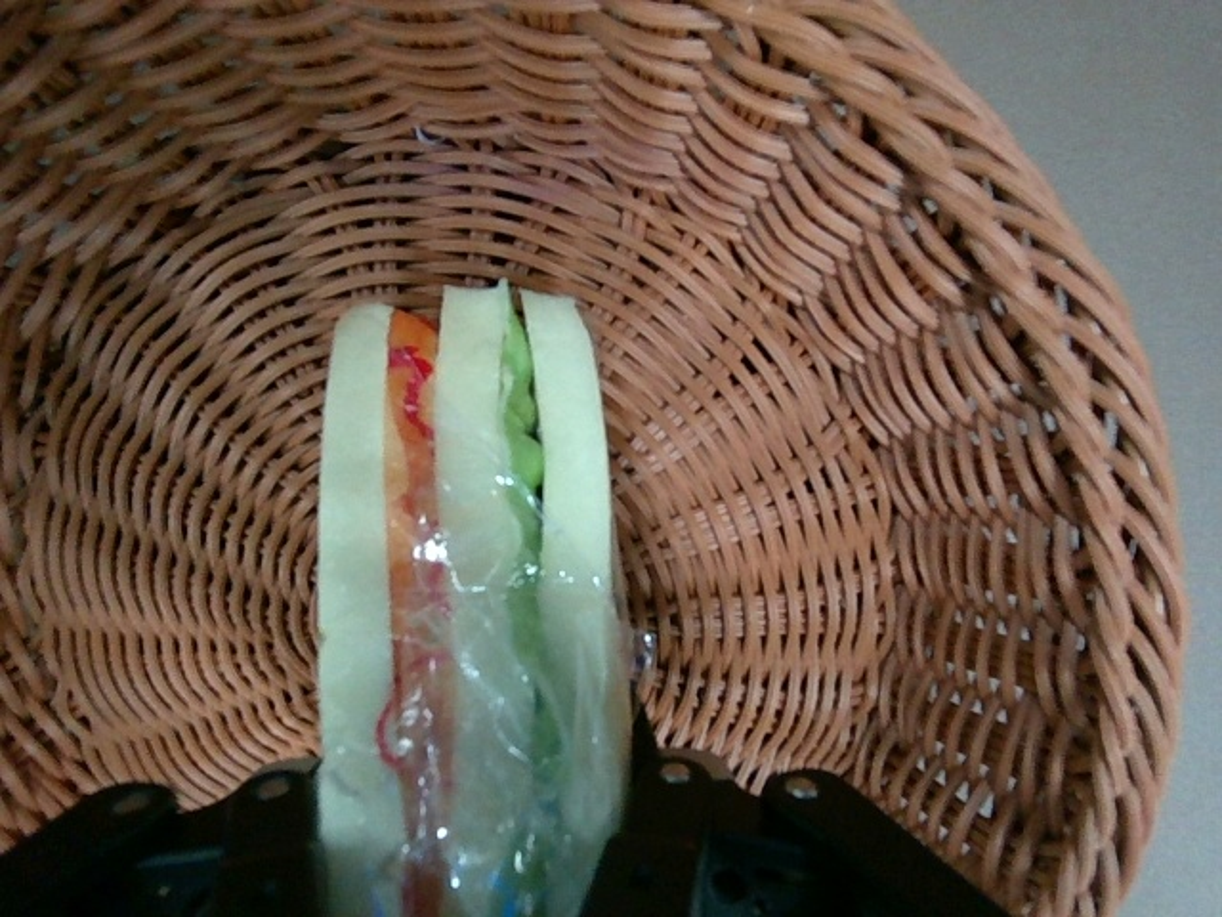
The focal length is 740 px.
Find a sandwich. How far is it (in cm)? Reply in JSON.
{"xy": [470, 610], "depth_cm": 12.1}
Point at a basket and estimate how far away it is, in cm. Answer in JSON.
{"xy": [900, 478], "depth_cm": 16.7}
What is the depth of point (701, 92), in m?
0.134
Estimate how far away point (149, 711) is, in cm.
19.2
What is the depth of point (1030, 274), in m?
0.121
